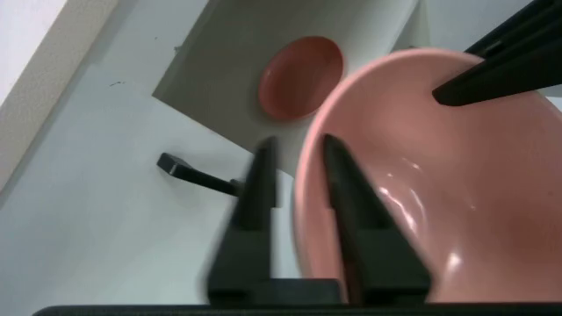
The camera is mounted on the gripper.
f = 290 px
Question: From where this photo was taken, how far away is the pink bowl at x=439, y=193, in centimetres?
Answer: ~17.0 centimetres

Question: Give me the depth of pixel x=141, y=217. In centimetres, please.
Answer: ~22.9 centimetres

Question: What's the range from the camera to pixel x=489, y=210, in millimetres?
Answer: ~159 millimetres

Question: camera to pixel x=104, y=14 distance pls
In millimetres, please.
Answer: ~159 millimetres

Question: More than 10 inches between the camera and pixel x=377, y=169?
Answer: no

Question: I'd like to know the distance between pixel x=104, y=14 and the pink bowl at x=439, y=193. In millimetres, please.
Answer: ~219 millimetres

